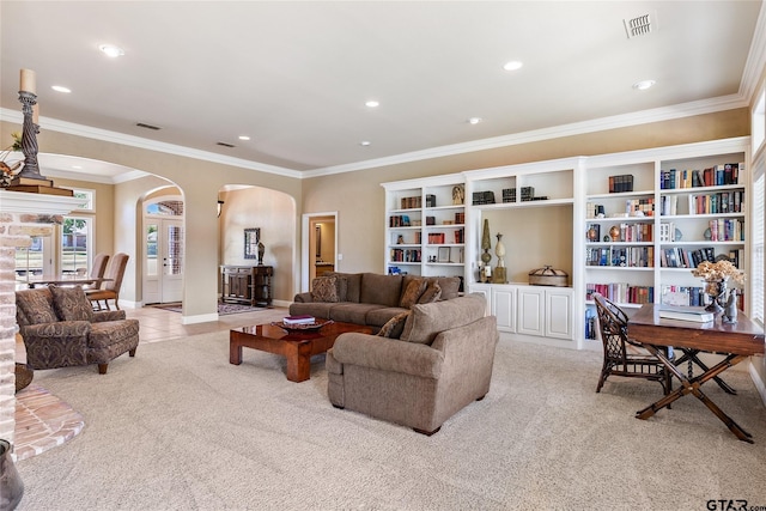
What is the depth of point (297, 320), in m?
4.51
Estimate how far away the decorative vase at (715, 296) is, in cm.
336.1
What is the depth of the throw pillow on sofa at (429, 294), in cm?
522.3
